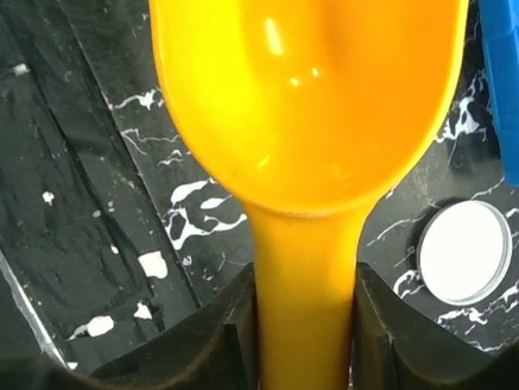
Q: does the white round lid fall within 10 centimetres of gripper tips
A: nope
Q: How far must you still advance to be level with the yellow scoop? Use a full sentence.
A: The gripper's remaining advance to be level with the yellow scoop is 1.5 centimetres.
